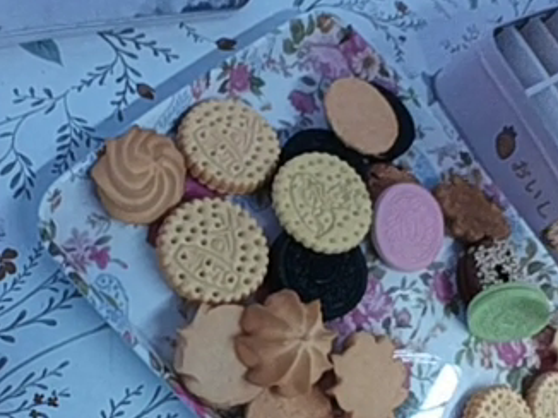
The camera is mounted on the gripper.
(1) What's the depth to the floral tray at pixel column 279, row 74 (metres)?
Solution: 0.292 metres
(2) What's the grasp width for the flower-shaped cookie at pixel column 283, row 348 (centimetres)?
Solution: 3.6 centimetres
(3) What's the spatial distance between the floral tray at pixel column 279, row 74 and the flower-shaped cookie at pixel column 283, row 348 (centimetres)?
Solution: 15.2 centimetres
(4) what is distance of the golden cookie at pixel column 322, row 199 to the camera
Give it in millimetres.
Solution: 254 millimetres
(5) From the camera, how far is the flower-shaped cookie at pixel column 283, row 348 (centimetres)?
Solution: 22.4 centimetres
